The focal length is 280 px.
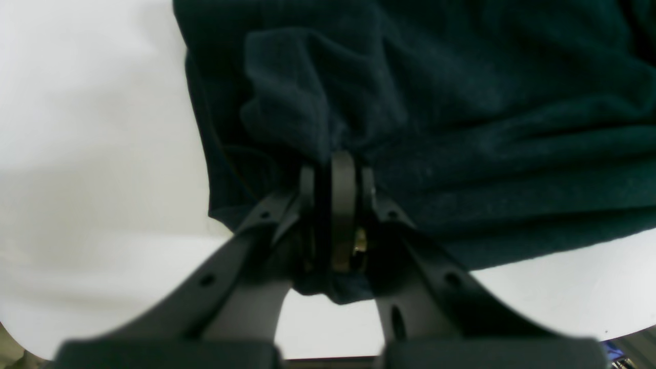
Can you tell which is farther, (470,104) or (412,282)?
(470,104)

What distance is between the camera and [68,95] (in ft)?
0.546

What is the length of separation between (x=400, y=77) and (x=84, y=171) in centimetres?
20.1

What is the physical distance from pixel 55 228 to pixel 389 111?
22.8cm

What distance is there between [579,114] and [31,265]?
0.354 m

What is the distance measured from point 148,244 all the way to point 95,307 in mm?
67

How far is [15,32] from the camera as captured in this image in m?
0.160

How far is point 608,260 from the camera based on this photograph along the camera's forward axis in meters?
0.192

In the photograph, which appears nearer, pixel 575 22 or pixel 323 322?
pixel 575 22

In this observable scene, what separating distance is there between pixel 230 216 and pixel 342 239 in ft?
0.270

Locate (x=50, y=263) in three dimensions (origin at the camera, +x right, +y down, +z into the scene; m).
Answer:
(-0.195, 0.053, 0.189)

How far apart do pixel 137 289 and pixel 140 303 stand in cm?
1.1

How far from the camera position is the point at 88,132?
0.171 m

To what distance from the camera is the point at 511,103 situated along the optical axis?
0.147 m

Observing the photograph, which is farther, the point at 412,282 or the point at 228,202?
the point at 228,202

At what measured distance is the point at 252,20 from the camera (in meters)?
0.131

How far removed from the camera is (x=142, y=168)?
175 mm

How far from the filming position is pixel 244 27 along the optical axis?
0.132 meters

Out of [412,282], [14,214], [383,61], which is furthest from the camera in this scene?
[14,214]

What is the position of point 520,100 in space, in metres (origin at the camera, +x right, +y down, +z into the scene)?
(0.100, -0.046, 0.147)

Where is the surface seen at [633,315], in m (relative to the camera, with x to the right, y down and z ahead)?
(0.222, 0.095, 0.201)

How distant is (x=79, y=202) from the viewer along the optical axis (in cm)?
18.0

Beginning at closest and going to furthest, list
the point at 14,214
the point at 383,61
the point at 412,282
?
the point at 412,282
the point at 383,61
the point at 14,214
